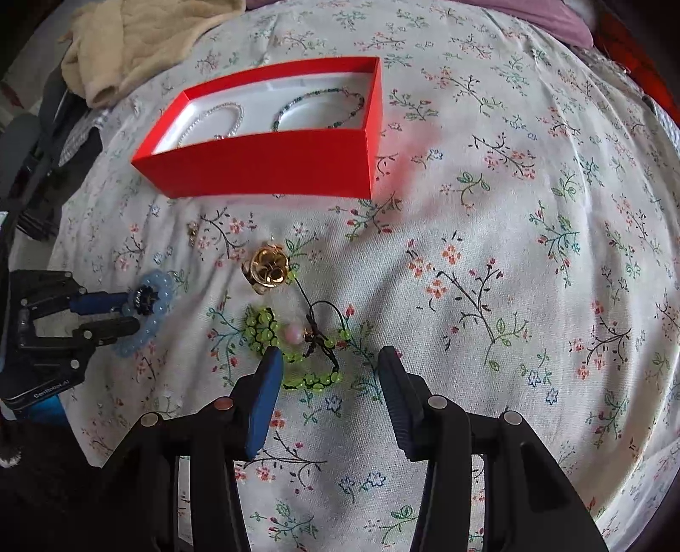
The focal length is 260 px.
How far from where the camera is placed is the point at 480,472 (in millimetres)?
93

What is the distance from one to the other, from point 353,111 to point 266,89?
8.8 cm

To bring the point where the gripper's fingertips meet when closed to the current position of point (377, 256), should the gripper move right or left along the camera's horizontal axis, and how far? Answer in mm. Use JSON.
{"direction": "right", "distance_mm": 23}

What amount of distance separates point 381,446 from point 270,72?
0.259 metres

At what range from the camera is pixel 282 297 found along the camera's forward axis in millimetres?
147

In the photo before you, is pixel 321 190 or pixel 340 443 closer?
pixel 340 443

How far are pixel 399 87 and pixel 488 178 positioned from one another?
124mm

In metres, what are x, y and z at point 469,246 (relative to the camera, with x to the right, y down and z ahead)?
(0.075, -0.023, 0.129)

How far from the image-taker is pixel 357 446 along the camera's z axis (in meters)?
0.113

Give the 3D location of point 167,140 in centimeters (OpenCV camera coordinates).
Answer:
(-13.9, -12.4, 16.1)

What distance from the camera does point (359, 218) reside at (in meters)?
0.149

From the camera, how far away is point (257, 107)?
15.5cm

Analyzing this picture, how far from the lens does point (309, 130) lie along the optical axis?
108 mm

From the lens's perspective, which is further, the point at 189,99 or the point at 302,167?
the point at 189,99

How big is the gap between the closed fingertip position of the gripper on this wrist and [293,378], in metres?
0.025

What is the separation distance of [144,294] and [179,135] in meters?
0.135

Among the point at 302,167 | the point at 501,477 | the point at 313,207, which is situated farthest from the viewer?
the point at 313,207

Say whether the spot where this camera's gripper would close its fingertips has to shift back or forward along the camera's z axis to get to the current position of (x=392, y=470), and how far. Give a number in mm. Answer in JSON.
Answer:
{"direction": "back", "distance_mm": 24}

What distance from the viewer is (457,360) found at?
0.383ft

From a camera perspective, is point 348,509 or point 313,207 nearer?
point 348,509

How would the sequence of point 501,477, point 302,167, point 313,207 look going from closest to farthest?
point 501,477, point 302,167, point 313,207

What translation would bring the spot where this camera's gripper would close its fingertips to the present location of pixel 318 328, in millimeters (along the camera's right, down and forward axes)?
(-8, -15, 8)

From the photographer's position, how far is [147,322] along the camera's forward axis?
16.1cm

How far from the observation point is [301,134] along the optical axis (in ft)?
0.365

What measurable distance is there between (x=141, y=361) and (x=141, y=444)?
133 mm

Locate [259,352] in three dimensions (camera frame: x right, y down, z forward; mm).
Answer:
(-41, 36, 141)

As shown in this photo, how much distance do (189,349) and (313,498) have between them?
11.7 centimetres
